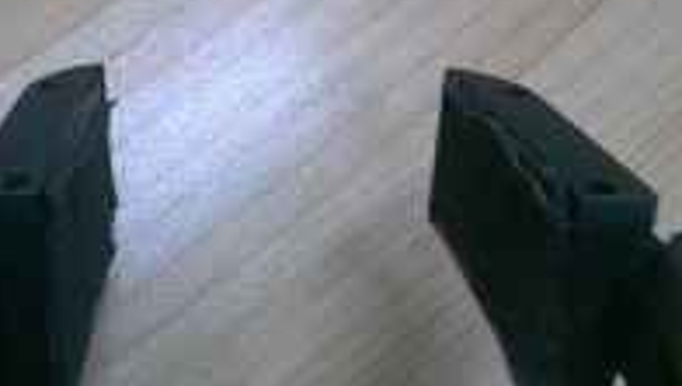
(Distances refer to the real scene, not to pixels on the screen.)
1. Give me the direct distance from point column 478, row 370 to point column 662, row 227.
About 4.2 centimetres
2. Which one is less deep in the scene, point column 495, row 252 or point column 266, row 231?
Point column 495, row 252
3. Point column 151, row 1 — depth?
About 12.2 centimetres
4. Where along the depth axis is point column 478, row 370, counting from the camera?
About 11.9 centimetres
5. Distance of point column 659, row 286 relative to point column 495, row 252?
About 2.0 centimetres
